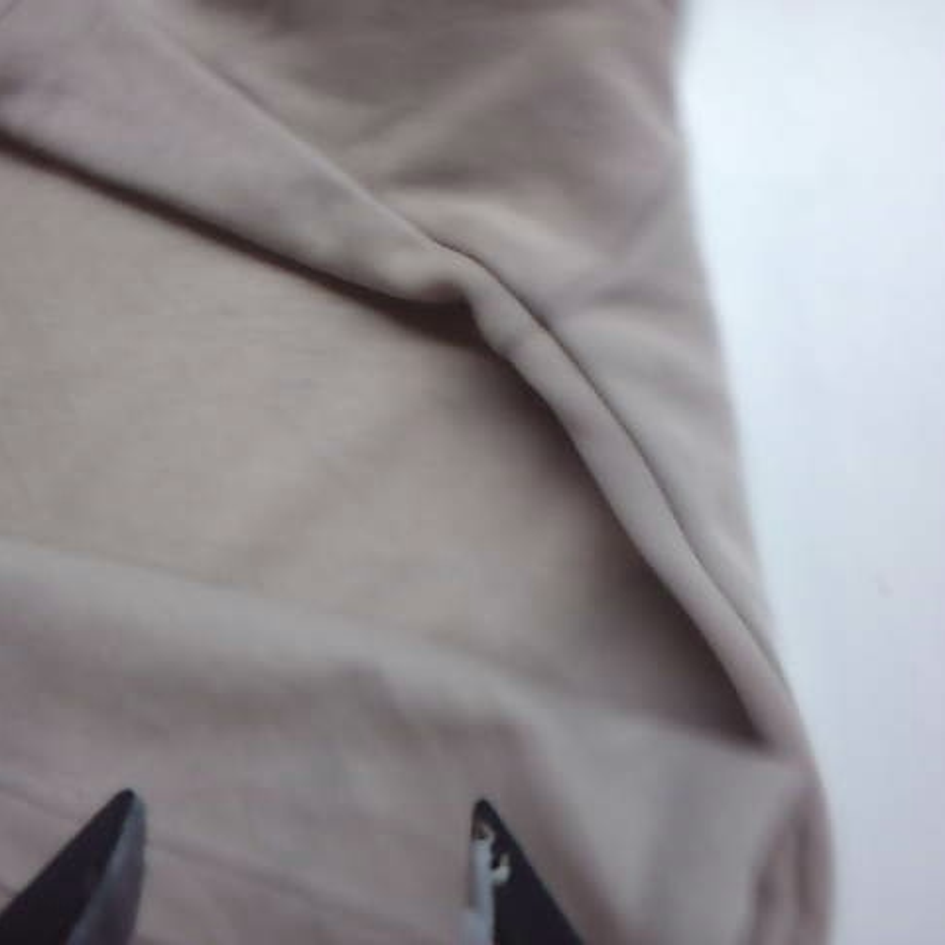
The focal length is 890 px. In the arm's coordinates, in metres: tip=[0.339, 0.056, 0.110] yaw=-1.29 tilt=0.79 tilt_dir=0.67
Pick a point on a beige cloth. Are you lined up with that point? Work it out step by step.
Beige cloth: at (158, 487)
Spot straight below the gripper: (488, 737)
Gap right in the picture ≈ -0.075 m
Gap up in the picture ≈ 0.050 m
Picture right, in the arm's axes = (cos(yaw), sin(yaw)) = (cos(-1.29), sin(-1.29)) = (0.277, -0.961)
Picture up, in the arm's axes = (-sin(yaw), cos(yaw)) = (0.961, 0.277)
Move = gap right × picture right + gap up × picture up = -0.075 × (0.277, -0.961) + 0.050 × (0.961, 0.277) = (0.027, 0.086) m
Goal = tip + move = (0.339, 0.056) + (0.027, 0.086) = (0.366, 0.142) m
Distance to move = √(0.027² + 0.086²) = 0.090 m
Lined up (within 0.02 m)? 0.090 ≥ 0.02, so no
